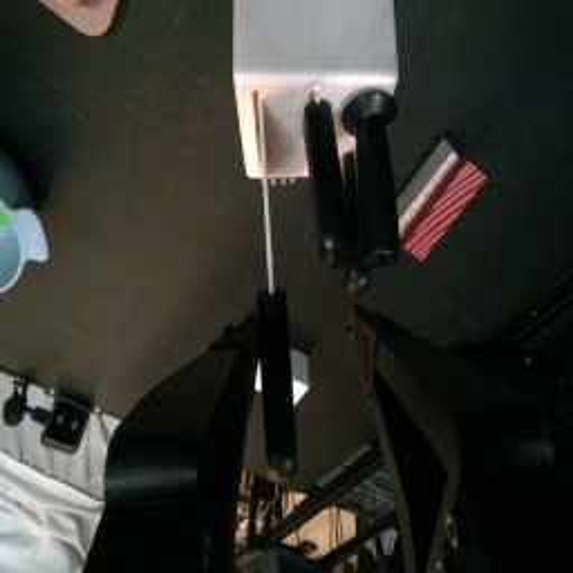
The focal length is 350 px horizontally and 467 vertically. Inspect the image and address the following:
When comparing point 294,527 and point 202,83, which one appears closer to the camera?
point 202,83

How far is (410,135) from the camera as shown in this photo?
30.3cm

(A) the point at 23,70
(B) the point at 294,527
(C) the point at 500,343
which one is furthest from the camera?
(B) the point at 294,527

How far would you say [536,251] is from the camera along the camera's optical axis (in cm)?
36.5

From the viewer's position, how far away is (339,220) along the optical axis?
5.34 inches

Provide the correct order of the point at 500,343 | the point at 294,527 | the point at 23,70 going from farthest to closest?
1. the point at 294,527
2. the point at 500,343
3. the point at 23,70

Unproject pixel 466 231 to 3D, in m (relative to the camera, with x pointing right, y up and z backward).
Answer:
(0.183, 0.043, -0.353)

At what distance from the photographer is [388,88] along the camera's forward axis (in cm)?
14.6

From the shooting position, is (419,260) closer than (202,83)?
No

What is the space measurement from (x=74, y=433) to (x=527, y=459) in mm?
515

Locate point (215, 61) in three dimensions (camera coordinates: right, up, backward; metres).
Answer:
(-0.054, 0.130, -0.268)

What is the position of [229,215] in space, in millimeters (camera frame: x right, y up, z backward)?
(-54, 51, -336)

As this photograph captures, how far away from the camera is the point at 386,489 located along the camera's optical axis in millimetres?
641

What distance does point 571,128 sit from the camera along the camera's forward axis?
300 millimetres

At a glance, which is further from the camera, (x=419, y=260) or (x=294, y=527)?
(x=294, y=527)

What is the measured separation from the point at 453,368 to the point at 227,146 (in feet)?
0.83

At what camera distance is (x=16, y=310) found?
0.39 meters

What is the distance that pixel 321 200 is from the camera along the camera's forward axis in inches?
5.44

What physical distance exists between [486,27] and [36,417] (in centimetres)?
57.3

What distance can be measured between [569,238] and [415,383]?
37.5 cm

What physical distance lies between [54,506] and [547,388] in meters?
0.91

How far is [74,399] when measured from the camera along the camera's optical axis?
47.0 centimetres

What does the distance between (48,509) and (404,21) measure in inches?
34.91
